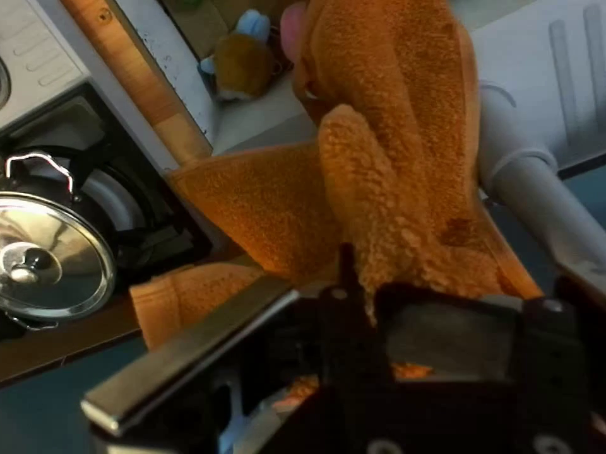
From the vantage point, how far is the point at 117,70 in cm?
26.3

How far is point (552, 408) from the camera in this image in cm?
7.9

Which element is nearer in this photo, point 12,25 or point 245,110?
point 12,25

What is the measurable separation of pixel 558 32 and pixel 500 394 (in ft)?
0.825

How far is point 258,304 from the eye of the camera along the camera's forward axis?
4.54 inches

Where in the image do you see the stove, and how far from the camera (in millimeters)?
(23,81), 251 millimeters

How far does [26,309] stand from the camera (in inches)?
11.65

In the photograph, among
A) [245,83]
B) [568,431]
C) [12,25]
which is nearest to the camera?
[568,431]

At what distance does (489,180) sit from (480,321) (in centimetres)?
14.2

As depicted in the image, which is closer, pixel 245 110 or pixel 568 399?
pixel 568 399

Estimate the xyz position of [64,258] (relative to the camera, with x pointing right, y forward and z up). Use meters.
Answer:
(-0.145, 0.277, -0.019)

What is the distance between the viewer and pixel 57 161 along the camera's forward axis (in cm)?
26.9

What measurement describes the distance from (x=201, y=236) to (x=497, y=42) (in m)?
0.216

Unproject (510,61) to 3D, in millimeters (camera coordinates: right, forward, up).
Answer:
(120, 272, 96)

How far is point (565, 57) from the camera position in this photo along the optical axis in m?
0.276

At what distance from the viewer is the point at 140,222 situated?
30.2 centimetres

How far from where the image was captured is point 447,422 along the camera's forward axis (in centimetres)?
8.2
